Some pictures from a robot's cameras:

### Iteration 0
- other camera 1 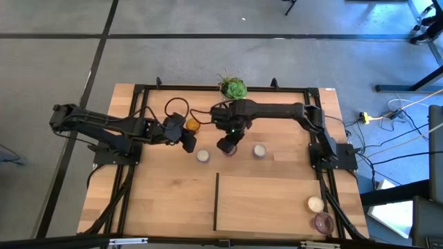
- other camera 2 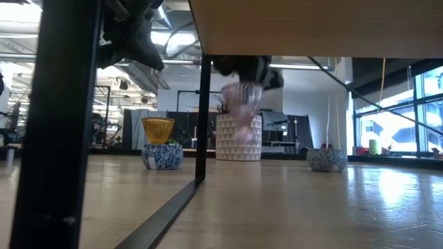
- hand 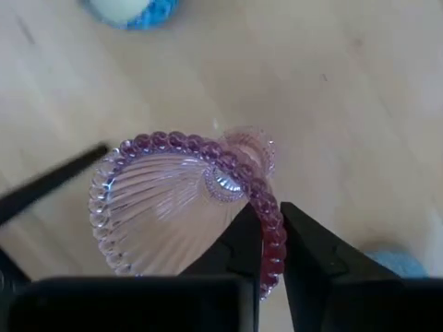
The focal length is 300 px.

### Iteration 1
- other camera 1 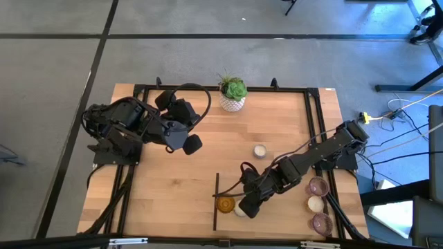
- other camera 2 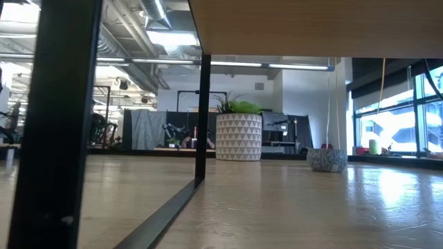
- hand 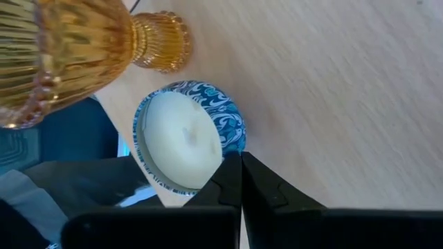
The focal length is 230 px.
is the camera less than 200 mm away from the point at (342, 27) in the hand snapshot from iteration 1 Yep
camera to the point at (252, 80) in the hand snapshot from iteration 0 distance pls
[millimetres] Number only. 198
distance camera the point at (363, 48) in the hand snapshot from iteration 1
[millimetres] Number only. 101
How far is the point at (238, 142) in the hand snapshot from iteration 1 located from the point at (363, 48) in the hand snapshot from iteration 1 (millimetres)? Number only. 72
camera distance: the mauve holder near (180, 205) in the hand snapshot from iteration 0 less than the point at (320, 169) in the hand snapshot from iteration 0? Yep
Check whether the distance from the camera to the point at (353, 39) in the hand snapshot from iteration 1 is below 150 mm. Yep
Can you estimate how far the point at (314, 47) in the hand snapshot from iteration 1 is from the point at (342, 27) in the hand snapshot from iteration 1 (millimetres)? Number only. 14
